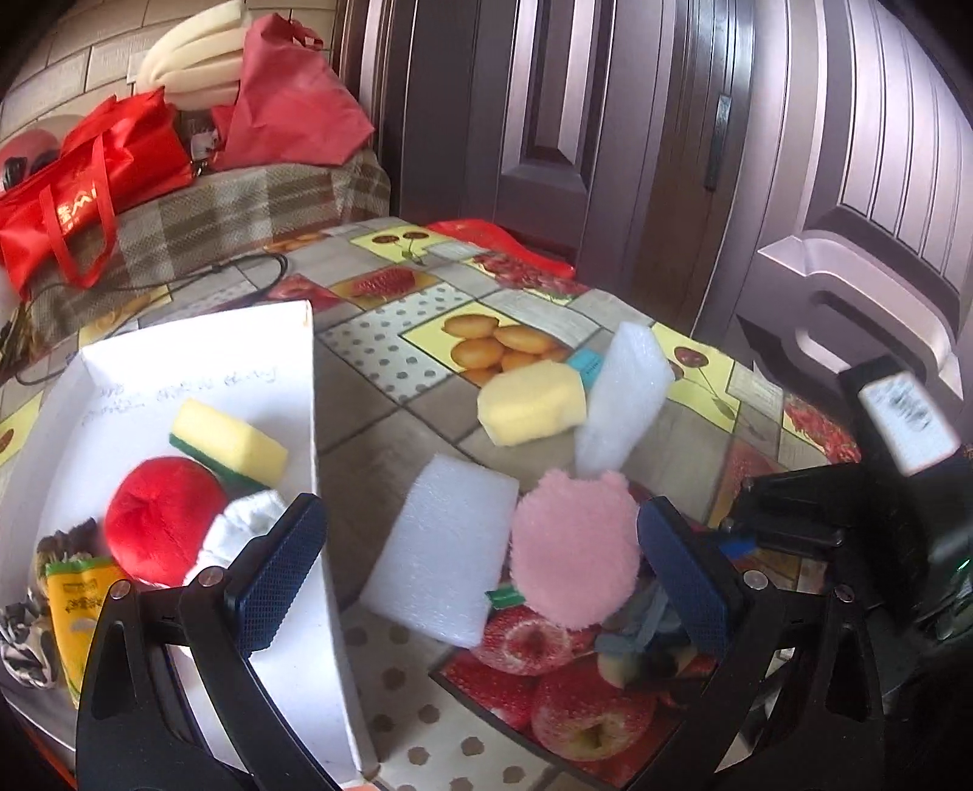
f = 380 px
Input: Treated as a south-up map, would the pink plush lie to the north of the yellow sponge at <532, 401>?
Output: Yes
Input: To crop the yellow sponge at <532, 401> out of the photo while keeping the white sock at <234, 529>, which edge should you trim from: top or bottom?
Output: Top
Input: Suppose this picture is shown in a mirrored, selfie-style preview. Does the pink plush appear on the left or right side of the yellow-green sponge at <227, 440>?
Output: Left
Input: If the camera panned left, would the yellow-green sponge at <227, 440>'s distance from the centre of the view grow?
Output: No
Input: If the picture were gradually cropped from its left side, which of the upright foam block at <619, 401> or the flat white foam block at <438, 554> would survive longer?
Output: The upright foam block
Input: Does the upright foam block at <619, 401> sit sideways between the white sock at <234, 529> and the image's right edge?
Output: Yes
